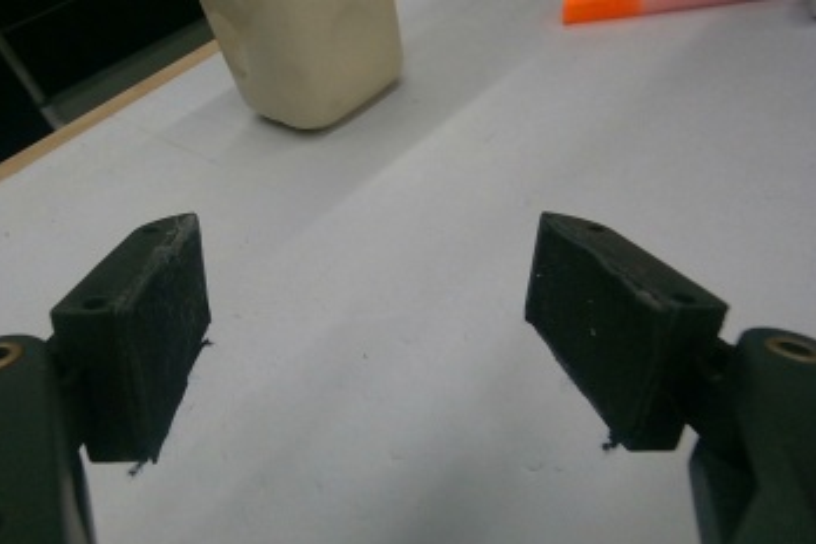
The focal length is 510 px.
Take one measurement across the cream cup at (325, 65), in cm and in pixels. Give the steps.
Physical size ≈ 9.7 cm
Endpoints: (228, 65), (402, 65)
Apparent size = 402 − 228 = 174 px
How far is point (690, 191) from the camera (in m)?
0.184
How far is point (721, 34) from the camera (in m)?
0.249
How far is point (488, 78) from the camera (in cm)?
27.7
